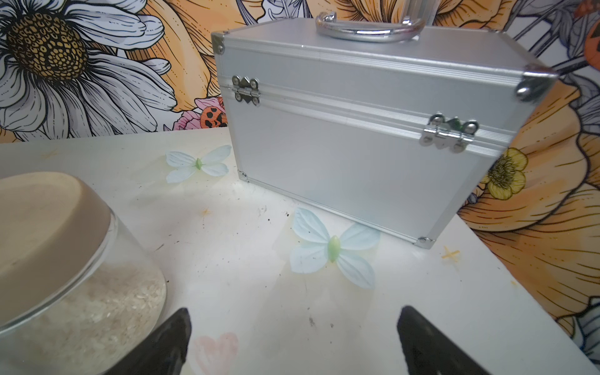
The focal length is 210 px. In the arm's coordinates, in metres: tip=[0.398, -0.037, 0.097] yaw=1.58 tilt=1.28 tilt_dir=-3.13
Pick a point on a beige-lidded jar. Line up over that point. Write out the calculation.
Beige-lidded jar: pixel (84, 287)
Going straight down, the gripper lands at: (296, 362)
Error right in the picture ≈ -0.111 m
Error up in the picture ≈ 0.014 m
Picture right, in the arm's axes = (cos(yaw), sin(yaw)) = (cos(1.58), sin(1.58)) = (-0.009, 1.000)
Picture up, in the arm's axes = (-sin(yaw), cos(yaw)) = (-1.000, -0.009)
Move = error right × picture right + error up × picture up = -0.111 × (-0.009, 1.000) + 0.014 × (-1.000, -0.009) = (-0.013, -0.111) m
Goal = tip + move = (0.398, -0.037) + (-0.013, -0.111) = (0.385, -0.148) m
Length of the move = √((-0.013)² + (-0.111)²) = 0.112 m
Lined up before moving (within 0.02 m)? 0.112 ≥ 0.02, so no
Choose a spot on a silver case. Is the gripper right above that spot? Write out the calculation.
Silver case: pixel (328, 141)
Going straight down, the gripper lands at: (296, 362)
Error right in the picture ≈ 0.029 m
Error up in the picture ≈ 0.141 m
Picture right, in the arm's axes = (cos(yaw), sin(yaw)) = (cos(1.58), sin(1.58)) = (-0.009, 1.000)
Picture up, in the arm's axes = (-sin(yaw), cos(yaw)) = (-1.000, -0.009)
Move = error right × picture right + error up × picture up = 0.029 × (-0.009, 1.000) + 0.141 × (-1.000, -0.009) = (-0.141, 0.028) m
Goal = tip + move = (0.398, -0.037) + (-0.141, 0.028) = (0.257, -0.009) m
Length of the move = √((-0.141)² + 0.028²) = 0.144 m
Lined up (within 0.02 m)? 0.144 ≥ 0.02, so no
